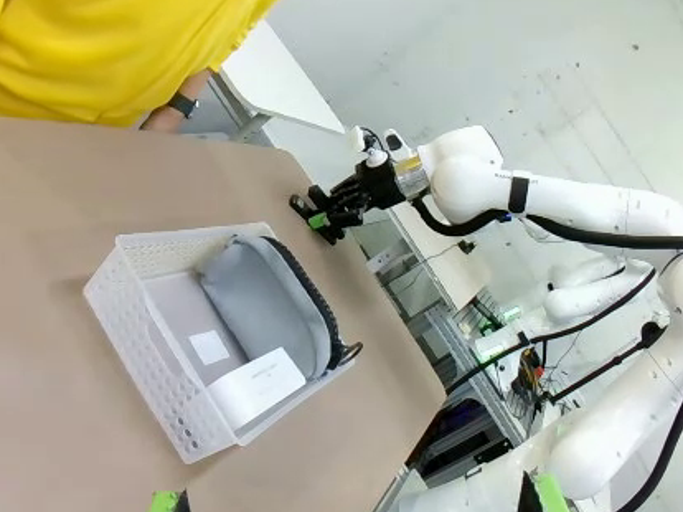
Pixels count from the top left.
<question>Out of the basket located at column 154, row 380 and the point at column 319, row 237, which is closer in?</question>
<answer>The basket located at column 154, row 380.</answer>
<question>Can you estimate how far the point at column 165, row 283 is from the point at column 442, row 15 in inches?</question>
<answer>Roughly 129.0 inches.</answer>
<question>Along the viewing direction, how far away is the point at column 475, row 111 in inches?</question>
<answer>Roughly 135.2 inches.</answer>
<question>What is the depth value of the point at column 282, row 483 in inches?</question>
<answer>Roughly 23.6 inches.</answer>
